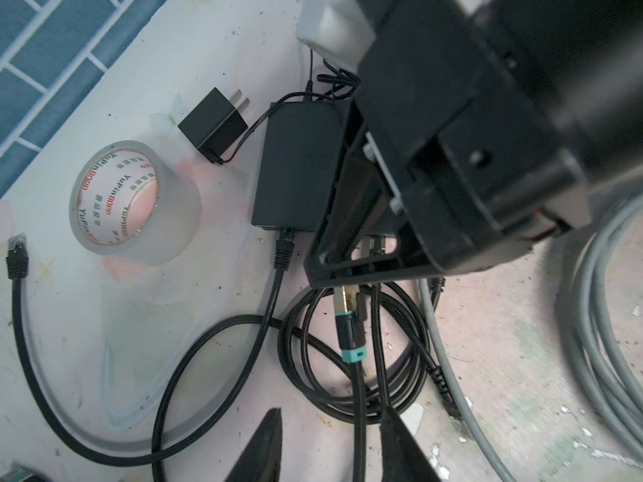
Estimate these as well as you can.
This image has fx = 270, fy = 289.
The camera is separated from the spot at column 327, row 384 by 8 inches.
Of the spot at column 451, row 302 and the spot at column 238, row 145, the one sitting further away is the spot at column 238, row 145.
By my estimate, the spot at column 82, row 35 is 13 inches from the camera.
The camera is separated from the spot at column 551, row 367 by 7 inches.
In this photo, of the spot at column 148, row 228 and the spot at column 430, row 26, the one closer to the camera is the spot at column 430, row 26.
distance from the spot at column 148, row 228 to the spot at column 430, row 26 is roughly 9 inches
